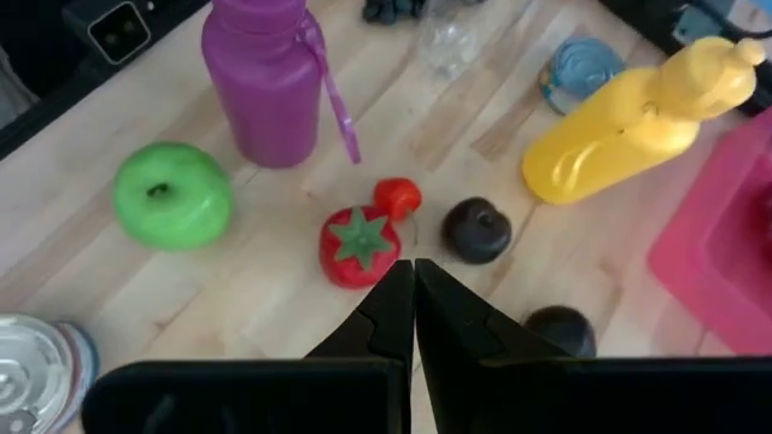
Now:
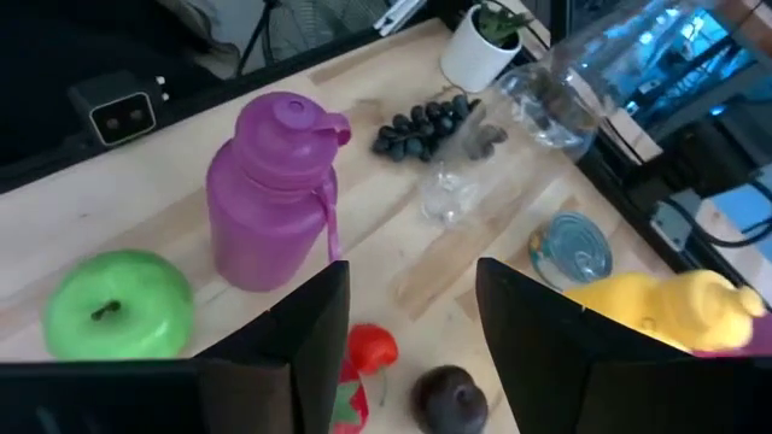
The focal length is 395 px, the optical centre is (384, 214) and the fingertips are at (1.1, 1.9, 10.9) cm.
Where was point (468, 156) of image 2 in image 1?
[461, 2]
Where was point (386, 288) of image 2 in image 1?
[401, 145]
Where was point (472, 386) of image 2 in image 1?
[493, 210]
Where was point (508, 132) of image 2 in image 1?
out of view
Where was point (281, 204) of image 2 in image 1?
[274, 57]
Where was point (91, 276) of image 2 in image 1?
[138, 165]
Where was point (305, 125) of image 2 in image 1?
out of view
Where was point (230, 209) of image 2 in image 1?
[232, 73]
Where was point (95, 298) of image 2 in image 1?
[146, 182]
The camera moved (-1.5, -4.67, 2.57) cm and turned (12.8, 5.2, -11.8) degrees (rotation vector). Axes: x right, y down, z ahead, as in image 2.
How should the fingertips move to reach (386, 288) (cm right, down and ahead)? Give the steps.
Match in image 1: (401, 145)
Lens distortion: small
Without the rotation = (401, 145) rotated by (-12.8, -5.2, 11.8) degrees = (370, 235)
Shift in y = 235 − 288 = -53 px
Pixels from centre = 235 − 214 = 21 px
Depth = (focal length × move down − pixels from centre × move ahead) ÷ shift = (395 × (-4.67) − 21 × 2.57) ÷ (-53) = (-1844.65 − 53.97) ÷ (-53) = -1898.62 ÷ (-53) = 35.8 cm
Right of the camera = (x − centre x) × depth ÷ focal length = (386 − 384) × 35.8 ÷ 395 = 0.2 cm
Down from the camera = (y − centre y) × depth ÷ focal length = (288 − 214) × 35.8 ÷ 395 = 6.7 cm
Offset = (right, down, depth) − fingertips = (0.2, 6.7, 35.8) − (1.1, 1.9, 10.9) = (-0.9, 4.8, 24.9) cm
Between the fingers? no
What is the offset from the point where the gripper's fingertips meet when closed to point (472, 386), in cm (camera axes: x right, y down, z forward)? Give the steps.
Match in image 1: (493, 210)
Lens distortion: small
Without the rotation = (493, 210) rotated by (-12.8, -5.2, 11.8) degrees = (447, 317)
Shift in y = 317 − 386 = -69 px
Pixels from centre = 317 − 214 = 103 px
Depth = (focal length × move down − pixels from centre × move ahead) ÷ shift = (395 × (-4.67) − 103 × 2.57) ÷ (-69) = (-1844.65 − 264.71) ÷ (-69) = -2109.36 ÷ (-69) = 30.6 cm
Right of the camera ≈ 6.8 cm
Down from the camera ≈ 13.5 cm
Offset = (right, down, depth) − fingertips = (6.8, 13.5, 30.6) − (1.1, 1.9, 10.9) = (5.7, 11.6, 19.7) cm
Between the fingers? no
